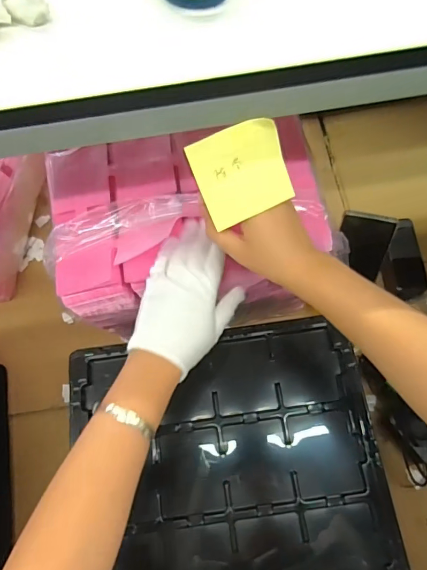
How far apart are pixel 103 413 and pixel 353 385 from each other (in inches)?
12.19

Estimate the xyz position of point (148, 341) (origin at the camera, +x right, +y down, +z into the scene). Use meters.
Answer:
(-0.063, 0.055, 0.408)

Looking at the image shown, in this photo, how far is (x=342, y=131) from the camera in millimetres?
871

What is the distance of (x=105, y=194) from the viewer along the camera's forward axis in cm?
52.2

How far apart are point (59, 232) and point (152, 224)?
111 millimetres

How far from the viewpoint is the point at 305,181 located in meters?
0.505

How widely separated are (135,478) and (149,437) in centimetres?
3.5

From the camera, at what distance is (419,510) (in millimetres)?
597

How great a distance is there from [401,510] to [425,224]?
508mm

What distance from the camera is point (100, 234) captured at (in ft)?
1.559

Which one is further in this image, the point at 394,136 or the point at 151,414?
the point at 394,136

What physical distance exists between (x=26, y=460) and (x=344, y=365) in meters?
0.502

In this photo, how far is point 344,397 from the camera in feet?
1.724

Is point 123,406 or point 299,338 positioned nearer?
point 123,406

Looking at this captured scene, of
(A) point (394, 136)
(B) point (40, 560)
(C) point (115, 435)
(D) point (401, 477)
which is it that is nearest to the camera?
(B) point (40, 560)

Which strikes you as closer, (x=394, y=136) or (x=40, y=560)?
(x=40, y=560)

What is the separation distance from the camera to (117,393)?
387 mm

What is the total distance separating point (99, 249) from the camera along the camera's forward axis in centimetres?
47.8

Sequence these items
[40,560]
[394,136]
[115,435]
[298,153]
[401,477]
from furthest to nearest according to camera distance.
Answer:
[394,136] → [401,477] → [298,153] → [115,435] → [40,560]

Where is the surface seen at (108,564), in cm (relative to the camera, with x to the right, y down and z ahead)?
(-8.5, 22.5, 33.9)

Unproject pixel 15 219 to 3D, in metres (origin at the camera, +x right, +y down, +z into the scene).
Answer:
(-0.345, -0.114, 0.734)

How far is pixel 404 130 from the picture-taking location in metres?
0.862

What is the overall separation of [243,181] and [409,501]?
1.746 feet
